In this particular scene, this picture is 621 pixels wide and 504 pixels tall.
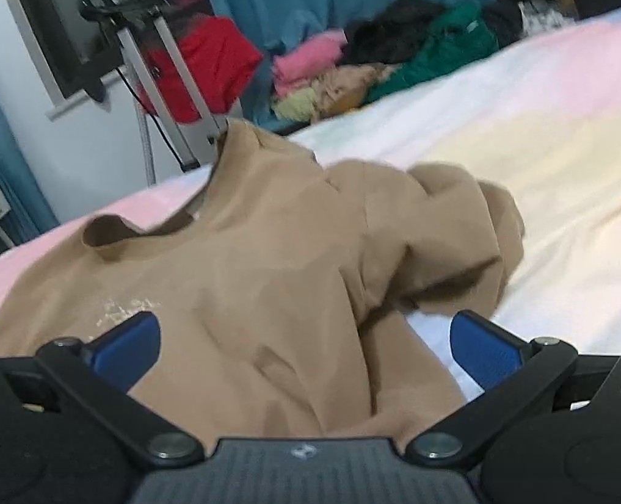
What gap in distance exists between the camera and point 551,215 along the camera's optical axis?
27.0 centimetres

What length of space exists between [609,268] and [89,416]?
25.1 cm

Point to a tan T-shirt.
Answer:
(250,266)

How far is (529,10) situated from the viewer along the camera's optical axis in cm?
117.0

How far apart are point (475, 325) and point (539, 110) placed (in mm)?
350

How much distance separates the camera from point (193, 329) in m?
0.286

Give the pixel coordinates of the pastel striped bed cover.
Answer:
(604, 169)

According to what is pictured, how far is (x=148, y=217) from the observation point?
0.544m

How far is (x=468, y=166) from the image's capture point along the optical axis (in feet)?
1.182

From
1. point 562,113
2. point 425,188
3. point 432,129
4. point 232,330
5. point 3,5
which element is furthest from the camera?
point 3,5

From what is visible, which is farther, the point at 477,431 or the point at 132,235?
the point at 132,235

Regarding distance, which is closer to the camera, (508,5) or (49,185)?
(508,5)

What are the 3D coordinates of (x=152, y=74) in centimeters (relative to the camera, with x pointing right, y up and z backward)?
(-39.0, 43.1, -100.8)

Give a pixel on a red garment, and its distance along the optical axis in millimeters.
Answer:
(206, 66), 1174 millimeters

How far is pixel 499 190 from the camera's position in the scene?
0.269 metres

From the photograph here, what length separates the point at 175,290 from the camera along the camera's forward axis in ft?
1.097

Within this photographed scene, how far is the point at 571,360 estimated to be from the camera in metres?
0.078

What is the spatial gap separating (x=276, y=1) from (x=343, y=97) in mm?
522

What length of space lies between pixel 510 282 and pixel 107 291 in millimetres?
331

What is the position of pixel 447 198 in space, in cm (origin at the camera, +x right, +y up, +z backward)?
(8.2, 3.1, -25.9)
